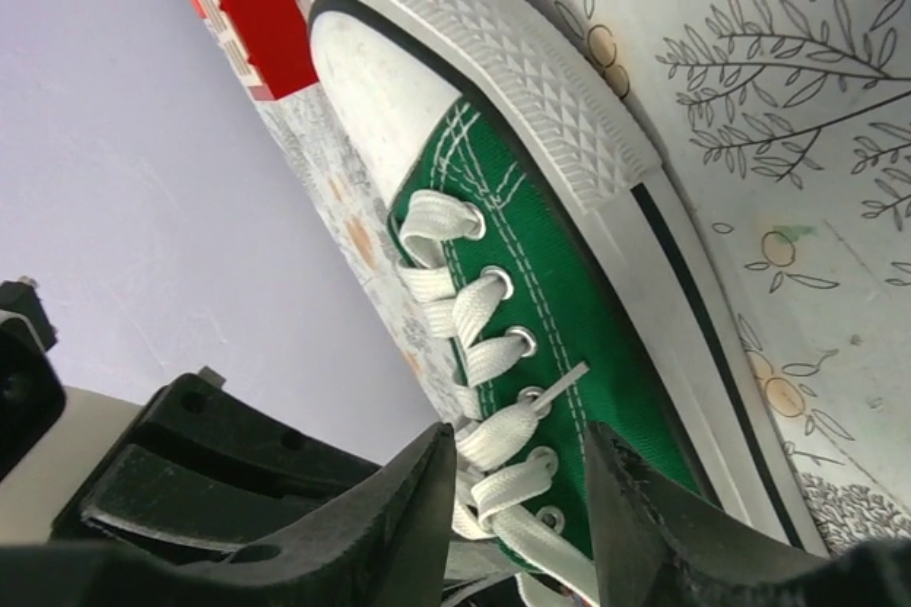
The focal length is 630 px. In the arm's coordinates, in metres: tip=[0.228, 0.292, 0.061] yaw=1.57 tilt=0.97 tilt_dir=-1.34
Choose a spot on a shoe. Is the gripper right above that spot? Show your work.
Shoe: at (556, 273)
Going straight down, the gripper lands at: (600, 380)
Error right in the image ~ -0.021 m
Error up in the image ~ 0.020 m
Image right, in the arm's axes = (cos(yaw), sin(yaw)) = (cos(1.57), sin(1.57)) = (0.001, 1.000)
Image up, in the arm's axes = (-sin(yaw), cos(yaw)) = (-1.000, 0.001)
Move = error right * image right + error up * image up = -0.021 * (0.001, 1.000) + 0.020 * (-1.000, 0.001) = (-0.020, -0.021) m
New position = tip + move = (0.228, 0.292) + (-0.020, -0.021) = (0.208, 0.271) m
Length of the move = sqrt((-0.020)**2 + (-0.021)**2) = 0.029 m
Lined up (within 0.02 m)? 0.029 >= 0.02, so no
